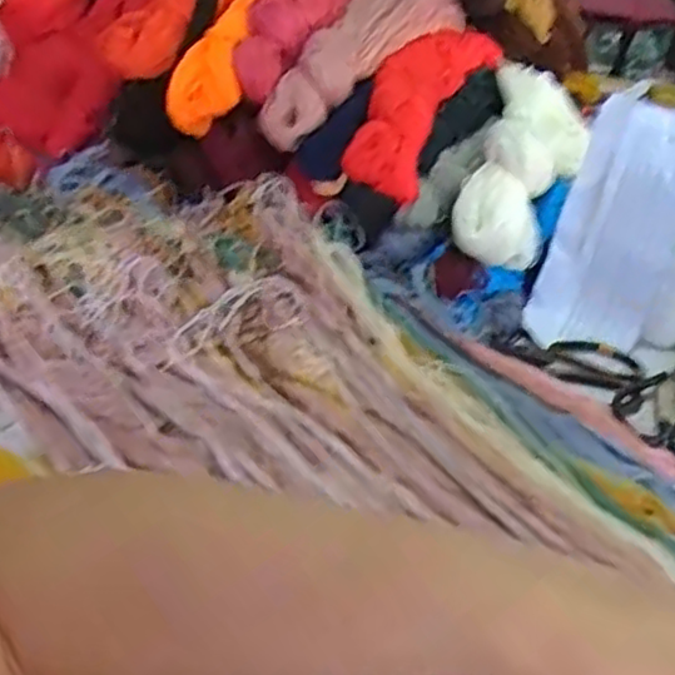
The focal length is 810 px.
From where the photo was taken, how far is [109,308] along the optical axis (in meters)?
0.797

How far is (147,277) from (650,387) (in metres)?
0.499

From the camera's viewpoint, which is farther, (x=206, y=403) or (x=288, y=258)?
(x=288, y=258)

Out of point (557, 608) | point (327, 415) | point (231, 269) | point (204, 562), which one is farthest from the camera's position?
point (231, 269)

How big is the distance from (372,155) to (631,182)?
0.862 ft

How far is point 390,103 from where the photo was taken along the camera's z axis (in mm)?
818

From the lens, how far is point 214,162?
82.1cm

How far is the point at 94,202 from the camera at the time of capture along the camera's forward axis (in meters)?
0.876

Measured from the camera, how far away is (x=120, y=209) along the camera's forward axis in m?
0.873

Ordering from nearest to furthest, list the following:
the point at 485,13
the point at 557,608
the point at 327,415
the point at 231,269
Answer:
1. the point at 557,608
2. the point at 327,415
3. the point at 231,269
4. the point at 485,13

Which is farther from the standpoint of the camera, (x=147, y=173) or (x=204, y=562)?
(x=147, y=173)

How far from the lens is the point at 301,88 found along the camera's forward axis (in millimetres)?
816

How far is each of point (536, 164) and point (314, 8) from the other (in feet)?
0.942

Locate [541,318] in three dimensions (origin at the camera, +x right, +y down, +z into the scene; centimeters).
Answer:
(21.9, -2.0, 85.9)

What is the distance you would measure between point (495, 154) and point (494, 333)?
0.185 meters

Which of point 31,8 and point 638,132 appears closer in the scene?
point 638,132

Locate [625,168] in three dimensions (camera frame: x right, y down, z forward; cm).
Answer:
(28.9, -16.9, 78.7)

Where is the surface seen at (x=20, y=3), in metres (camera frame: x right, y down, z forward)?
(-0.336, -0.355, 0.867)

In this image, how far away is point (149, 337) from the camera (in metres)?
0.765

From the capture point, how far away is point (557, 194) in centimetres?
83.8

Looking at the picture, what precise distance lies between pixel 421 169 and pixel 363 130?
73 millimetres

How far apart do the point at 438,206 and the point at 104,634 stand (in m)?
0.588

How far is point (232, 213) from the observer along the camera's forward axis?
32.77 inches
